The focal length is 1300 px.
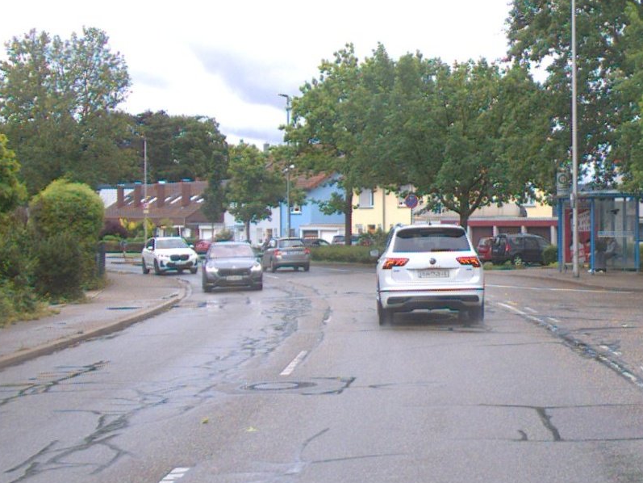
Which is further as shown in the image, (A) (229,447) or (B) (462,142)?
(B) (462,142)

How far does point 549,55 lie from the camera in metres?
44.8

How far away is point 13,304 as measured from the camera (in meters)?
25.3

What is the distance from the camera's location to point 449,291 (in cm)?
2124

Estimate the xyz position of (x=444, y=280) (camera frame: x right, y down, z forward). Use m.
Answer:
(2.00, 0.61, 21.20)

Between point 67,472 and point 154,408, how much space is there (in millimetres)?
3313

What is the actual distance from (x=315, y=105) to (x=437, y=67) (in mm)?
8423

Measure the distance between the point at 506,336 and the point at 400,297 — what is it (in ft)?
9.69

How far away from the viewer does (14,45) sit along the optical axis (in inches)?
2848

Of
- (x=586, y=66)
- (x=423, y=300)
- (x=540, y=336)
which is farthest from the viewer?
(x=586, y=66)

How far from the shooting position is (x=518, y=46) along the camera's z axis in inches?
1633

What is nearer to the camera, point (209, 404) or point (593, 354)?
point (209, 404)

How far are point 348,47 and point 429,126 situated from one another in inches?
591

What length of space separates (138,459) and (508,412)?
3207 mm

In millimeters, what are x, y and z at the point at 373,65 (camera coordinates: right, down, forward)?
(2748, -8829, 68563)

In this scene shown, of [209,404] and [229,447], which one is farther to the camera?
[209,404]

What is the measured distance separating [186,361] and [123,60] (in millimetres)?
58792

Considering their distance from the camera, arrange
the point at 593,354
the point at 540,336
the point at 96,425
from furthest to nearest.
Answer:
1. the point at 540,336
2. the point at 593,354
3. the point at 96,425

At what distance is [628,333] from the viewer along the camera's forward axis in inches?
734

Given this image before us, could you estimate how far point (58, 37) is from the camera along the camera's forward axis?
73.0 meters

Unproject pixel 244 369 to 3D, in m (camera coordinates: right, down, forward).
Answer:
(-0.88, 1.42, 15.52)

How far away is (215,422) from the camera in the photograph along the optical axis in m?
10.9

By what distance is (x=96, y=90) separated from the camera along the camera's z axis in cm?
7314
